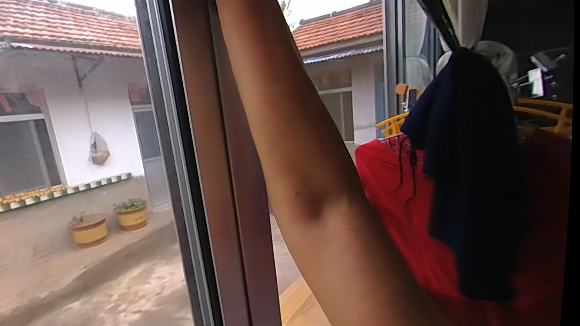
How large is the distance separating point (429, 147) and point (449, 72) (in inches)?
5.16

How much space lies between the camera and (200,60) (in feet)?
0.899

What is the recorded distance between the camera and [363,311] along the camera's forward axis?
0.691 ft

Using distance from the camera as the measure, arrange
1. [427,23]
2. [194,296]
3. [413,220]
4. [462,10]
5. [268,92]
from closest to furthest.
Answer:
1. [268,92]
2. [194,296]
3. [413,220]
4. [462,10]
5. [427,23]

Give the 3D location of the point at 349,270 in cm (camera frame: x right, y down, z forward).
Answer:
(4.6, 8.2, 21.9)

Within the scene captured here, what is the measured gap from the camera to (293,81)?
0.225m

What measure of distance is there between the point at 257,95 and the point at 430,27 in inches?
72.36

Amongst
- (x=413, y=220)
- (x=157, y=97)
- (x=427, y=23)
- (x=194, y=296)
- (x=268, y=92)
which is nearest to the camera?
(x=268, y=92)

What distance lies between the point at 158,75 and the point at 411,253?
55.5cm

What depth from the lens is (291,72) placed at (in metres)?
0.223

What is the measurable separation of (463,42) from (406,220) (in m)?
1.311

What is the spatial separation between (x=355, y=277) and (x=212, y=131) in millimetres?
187

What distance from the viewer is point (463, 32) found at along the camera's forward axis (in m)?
1.403

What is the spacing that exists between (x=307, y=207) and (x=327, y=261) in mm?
45

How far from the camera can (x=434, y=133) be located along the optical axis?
0.388 metres

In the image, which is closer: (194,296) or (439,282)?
(194,296)

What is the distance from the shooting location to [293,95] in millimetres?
227

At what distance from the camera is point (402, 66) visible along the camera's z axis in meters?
0.939

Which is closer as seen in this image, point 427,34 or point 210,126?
point 210,126

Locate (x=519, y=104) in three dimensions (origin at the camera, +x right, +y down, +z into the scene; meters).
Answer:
(0.477, -0.121, 0.597)

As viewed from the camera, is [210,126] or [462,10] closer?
[210,126]

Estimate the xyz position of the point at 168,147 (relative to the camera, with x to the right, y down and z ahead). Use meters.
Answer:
(-0.120, -0.015, 0.283)

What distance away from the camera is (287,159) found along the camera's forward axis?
0.238 metres
